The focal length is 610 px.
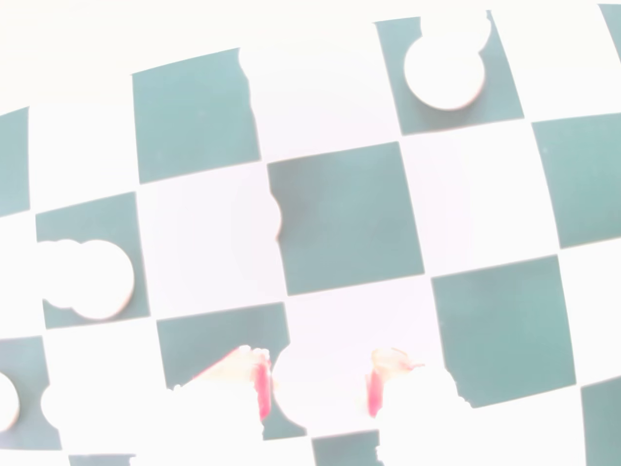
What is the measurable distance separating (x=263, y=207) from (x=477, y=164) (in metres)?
0.059

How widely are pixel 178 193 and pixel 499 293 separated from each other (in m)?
0.092

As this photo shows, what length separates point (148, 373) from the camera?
15.9cm

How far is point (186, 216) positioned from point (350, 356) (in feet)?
0.192

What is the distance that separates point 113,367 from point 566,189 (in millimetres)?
136

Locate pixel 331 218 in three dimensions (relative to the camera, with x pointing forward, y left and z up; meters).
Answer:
(0.160, -0.006, 0.004)

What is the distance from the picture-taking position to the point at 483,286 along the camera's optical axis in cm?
15.3

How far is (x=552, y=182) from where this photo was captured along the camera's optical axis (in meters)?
0.155

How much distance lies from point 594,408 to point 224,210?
117 millimetres

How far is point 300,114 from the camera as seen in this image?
165 millimetres

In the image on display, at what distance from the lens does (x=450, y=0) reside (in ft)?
0.546

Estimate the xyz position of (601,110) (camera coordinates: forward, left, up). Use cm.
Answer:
(15.6, -8.6, 3.7)

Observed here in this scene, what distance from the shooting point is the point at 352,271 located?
158 millimetres

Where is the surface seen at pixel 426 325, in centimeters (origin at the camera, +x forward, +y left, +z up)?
(15.3, -3.0, -2.4)

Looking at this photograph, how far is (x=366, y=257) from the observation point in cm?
15.8

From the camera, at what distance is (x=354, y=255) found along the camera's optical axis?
158 millimetres

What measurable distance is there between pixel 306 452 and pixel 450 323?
0.167ft

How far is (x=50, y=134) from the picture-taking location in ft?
0.569
